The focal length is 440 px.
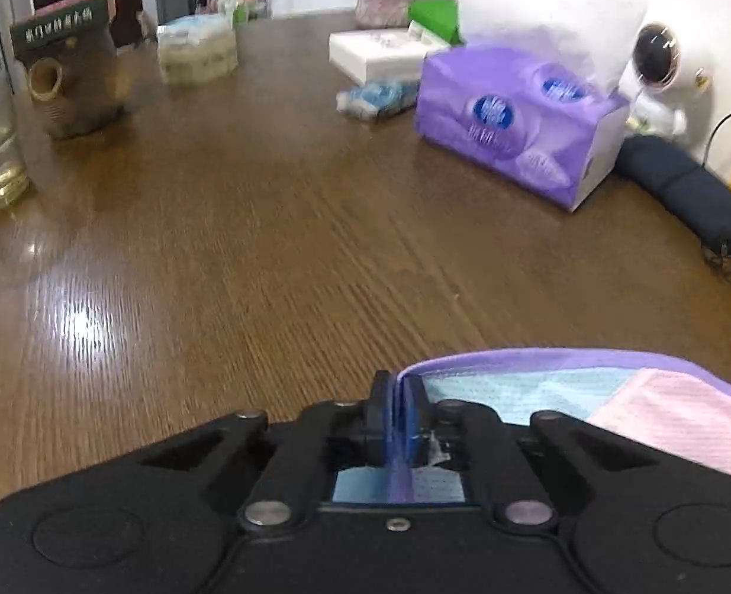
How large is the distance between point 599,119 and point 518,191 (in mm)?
78

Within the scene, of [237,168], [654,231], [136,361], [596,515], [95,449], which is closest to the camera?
[596,515]

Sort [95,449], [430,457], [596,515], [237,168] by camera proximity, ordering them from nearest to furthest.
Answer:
[596,515]
[430,457]
[95,449]
[237,168]

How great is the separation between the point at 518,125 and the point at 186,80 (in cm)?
39.5

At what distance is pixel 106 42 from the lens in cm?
32.7

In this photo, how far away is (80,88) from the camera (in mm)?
324

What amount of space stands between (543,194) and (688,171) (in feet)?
0.428

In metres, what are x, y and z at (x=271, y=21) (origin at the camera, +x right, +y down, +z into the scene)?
(-0.176, -0.485, 0.668)

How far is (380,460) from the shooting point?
0.098 meters

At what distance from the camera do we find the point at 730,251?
232 mm

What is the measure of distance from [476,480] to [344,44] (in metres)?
0.493

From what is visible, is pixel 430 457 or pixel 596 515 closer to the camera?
pixel 596 515

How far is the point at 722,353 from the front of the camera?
0.185m

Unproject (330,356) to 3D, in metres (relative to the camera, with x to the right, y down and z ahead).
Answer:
(-0.015, 0.026, 0.195)

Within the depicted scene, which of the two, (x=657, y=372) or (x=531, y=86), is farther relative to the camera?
(x=531, y=86)

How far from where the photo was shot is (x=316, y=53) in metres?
0.508

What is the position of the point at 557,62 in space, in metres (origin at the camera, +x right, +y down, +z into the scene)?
(0.124, -0.153, 0.241)

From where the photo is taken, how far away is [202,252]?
0.243 m

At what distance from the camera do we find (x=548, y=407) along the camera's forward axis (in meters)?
0.169

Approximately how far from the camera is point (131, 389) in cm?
18.0

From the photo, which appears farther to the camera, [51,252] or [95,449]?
[51,252]

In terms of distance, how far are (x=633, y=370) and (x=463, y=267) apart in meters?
0.104

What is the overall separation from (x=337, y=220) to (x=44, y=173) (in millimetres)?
305
